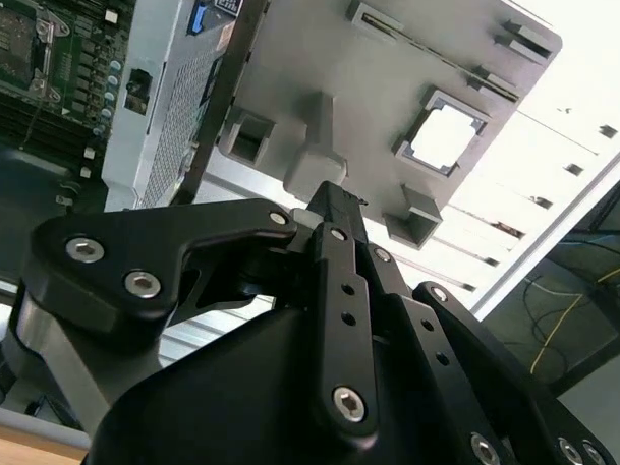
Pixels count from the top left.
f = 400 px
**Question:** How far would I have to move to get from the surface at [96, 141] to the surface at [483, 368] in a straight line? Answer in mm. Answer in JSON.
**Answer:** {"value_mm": 349}

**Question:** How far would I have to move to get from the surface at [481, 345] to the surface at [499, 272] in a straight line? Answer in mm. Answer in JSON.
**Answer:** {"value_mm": 372}

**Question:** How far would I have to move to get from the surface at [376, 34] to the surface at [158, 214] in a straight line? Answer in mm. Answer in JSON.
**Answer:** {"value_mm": 256}

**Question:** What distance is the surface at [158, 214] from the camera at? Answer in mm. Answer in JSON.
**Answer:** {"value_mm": 90}

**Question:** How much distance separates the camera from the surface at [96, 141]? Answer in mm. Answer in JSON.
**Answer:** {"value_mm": 340}

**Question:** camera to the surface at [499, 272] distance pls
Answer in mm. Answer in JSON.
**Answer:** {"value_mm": 436}

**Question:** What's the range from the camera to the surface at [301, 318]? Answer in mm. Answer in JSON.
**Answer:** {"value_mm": 89}

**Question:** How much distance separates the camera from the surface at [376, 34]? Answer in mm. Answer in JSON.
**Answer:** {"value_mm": 288}

